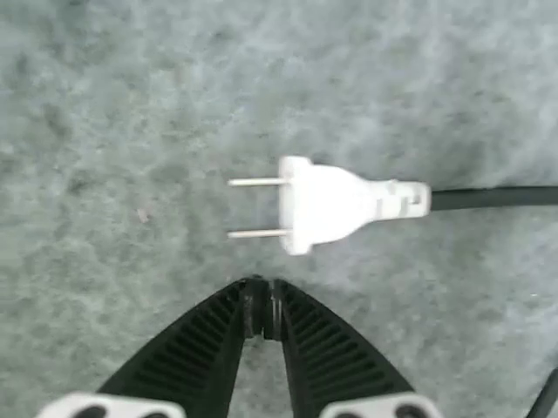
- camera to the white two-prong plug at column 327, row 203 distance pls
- About 10.3 cm
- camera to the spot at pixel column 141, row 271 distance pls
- About 11.4 cm
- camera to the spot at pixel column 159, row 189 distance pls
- About 10.4 cm
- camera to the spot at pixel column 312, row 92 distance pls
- About 9.8 cm
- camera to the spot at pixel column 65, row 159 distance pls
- About 9.8 cm
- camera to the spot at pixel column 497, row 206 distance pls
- About 11.5 cm
